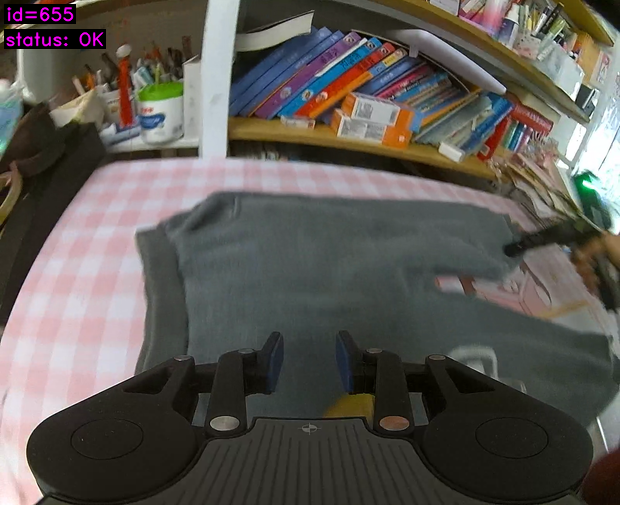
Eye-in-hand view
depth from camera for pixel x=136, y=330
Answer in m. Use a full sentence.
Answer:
The z-distance from the camera to pixel x=136, y=330 is 0.206 m.
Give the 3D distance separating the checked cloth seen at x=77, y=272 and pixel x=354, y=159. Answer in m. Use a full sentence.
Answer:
Between the checked cloth seen at x=77, y=272 and pixel x=354, y=159, the distance is 0.515 m.
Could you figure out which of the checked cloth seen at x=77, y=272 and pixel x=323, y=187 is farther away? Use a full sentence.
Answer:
Out of the checked cloth seen at x=77, y=272 and pixel x=323, y=187, the one further from the camera is pixel x=323, y=187.
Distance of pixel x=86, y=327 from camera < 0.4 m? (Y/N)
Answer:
Y.
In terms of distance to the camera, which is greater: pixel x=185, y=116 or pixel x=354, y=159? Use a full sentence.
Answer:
Comparing pixel x=354, y=159 and pixel x=185, y=116, the more distant object is pixel x=354, y=159.
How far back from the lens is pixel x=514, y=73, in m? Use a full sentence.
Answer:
The scene depth at pixel x=514, y=73 is 0.453 m.
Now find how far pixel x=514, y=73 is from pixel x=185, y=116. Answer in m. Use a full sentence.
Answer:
The distance separating pixel x=185, y=116 and pixel x=514, y=73 is roughly 0.756 m.
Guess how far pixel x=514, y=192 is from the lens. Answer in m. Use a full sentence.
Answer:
Pixel x=514, y=192 has a depth from the camera of 0.576 m.
